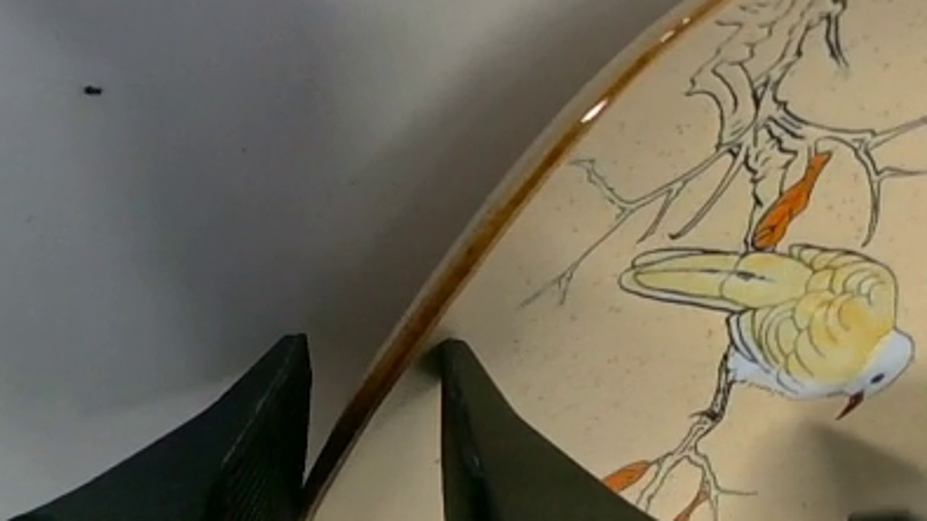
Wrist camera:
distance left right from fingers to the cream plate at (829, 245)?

right 79 mm

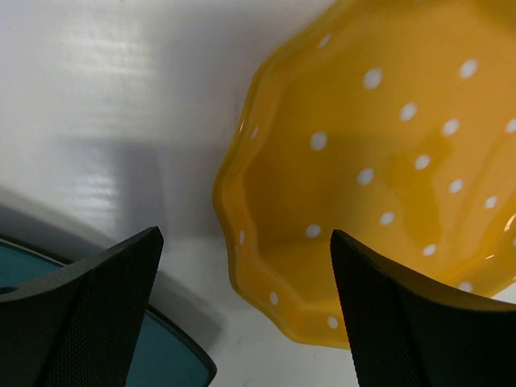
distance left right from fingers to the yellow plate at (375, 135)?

right 60 mm

